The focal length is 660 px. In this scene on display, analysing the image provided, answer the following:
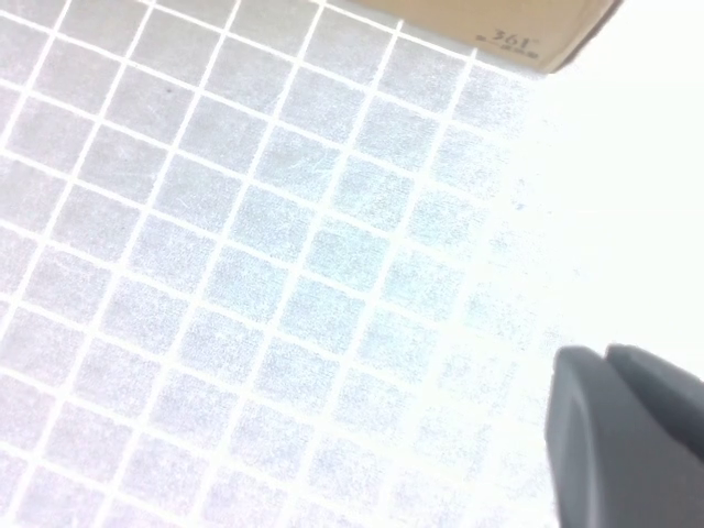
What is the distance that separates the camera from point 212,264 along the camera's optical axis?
392 millimetres

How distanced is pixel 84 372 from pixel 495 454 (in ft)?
0.791

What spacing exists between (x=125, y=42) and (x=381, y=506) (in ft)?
1.034

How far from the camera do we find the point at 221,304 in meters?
0.389

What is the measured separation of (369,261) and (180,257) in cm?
11.2

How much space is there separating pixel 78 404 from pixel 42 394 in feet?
0.072

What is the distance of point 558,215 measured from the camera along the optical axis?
393mm

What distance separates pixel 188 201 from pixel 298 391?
130 millimetres

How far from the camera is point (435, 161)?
398 millimetres

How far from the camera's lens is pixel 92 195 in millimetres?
397

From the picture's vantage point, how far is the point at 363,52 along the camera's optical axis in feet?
1.330

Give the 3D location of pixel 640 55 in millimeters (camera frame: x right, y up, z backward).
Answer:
(180, 131, -404)

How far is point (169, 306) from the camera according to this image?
390 millimetres

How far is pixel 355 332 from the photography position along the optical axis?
1.269ft

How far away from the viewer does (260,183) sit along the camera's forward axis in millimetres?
397

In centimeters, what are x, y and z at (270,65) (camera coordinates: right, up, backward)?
(-4.4, 12.6, -40.5)

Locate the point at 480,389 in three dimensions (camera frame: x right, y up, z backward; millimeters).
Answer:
(79, -68, -382)

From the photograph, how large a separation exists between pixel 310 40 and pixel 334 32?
0.016m
